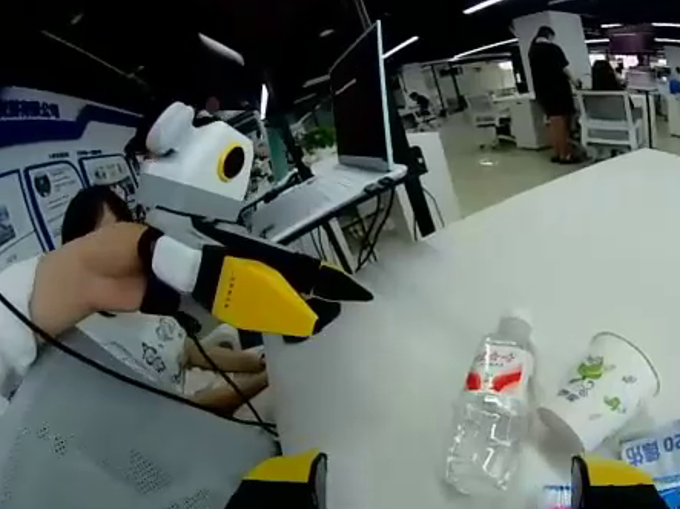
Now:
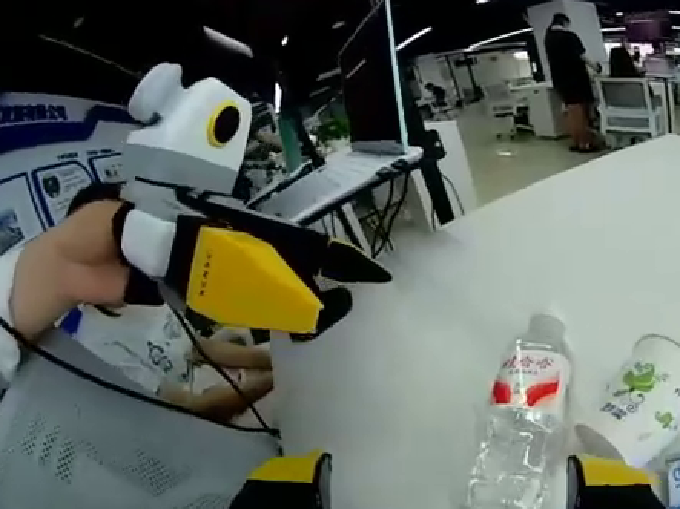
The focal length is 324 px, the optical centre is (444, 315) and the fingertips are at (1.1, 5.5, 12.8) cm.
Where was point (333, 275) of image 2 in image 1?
[325, 294]
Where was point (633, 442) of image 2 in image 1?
[584, 421]
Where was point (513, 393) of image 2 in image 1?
[483, 381]
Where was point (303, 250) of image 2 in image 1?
[300, 272]
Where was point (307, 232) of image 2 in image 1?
[304, 257]
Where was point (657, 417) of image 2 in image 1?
[606, 401]
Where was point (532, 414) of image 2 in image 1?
[502, 400]
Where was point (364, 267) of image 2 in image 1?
[351, 288]
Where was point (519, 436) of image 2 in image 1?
[487, 415]
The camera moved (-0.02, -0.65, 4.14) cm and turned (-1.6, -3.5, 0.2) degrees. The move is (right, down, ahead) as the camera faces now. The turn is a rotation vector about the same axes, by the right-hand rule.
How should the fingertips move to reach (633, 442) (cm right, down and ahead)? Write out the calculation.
Same point in image 1: (584, 421)
Lens distortion: too large to triangulate
Estimated depth ≈ 15.2 cm
Right of the camera ≈ 10.8 cm
Down from the camera ≈ 7.3 cm
Offset = (right, down, depth) − fingertips = (10.8, 7.3, 15.2) − (1.1, 5.5, 12.8) = (9.7, 1.8, 2.4) cm
Would the fingertips close on that exact spot? no
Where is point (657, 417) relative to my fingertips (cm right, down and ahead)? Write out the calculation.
Same point in image 1: (606, 401)
Lens distortion: too large to triangulate
Estimated depth ≈ 15.3 cm
Right of the camera ≈ 12.5 cm
Down from the camera ≈ 6.0 cm
Offset = (right, down, depth) − fingertips = (12.5, 6.0, 15.3) − (1.1, 5.5, 12.8) = (11.4, 0.5, 2.5) cm
Would the fingertips close on that exact spot? no
